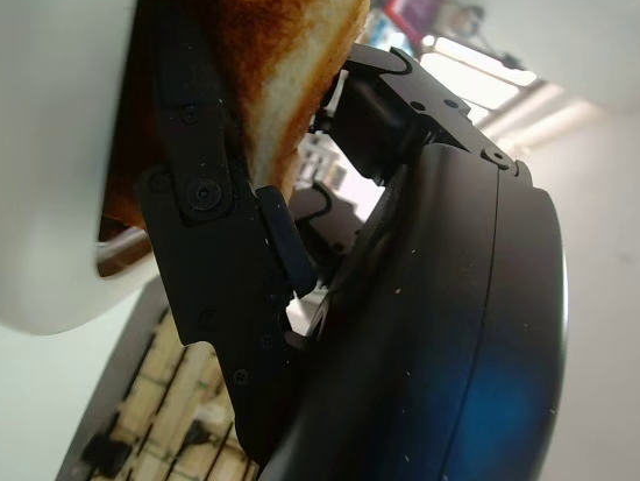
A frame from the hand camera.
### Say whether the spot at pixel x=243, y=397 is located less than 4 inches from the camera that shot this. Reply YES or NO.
YES

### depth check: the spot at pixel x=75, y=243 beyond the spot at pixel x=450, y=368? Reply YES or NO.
YES

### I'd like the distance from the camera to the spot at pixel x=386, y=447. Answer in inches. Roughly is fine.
2 inches

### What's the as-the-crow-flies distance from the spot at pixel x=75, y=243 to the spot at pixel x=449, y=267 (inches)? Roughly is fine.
3 inches

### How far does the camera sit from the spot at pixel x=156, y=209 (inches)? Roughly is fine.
3 inches

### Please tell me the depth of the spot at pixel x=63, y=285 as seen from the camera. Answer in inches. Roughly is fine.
3 inches

